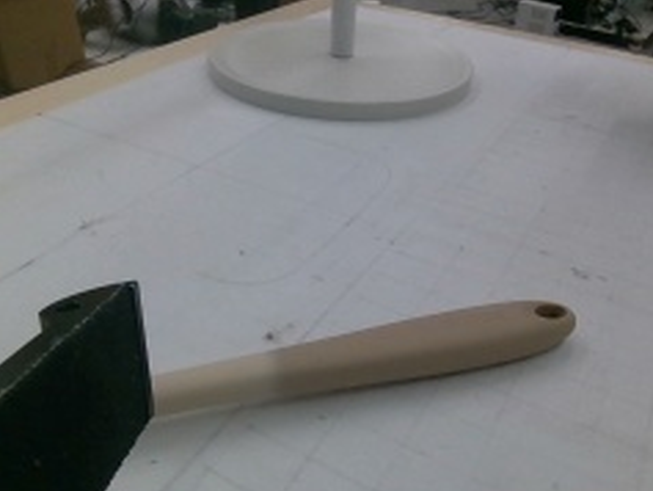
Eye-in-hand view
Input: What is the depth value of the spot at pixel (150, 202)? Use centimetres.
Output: 30.8
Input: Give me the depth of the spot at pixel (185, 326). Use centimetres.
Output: 22.9
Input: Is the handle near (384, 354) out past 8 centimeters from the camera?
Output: Yes
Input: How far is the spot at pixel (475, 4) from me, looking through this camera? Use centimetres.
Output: 362.9
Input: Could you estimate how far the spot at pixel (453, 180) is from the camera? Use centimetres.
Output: 34.0
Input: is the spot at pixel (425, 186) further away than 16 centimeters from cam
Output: Yes
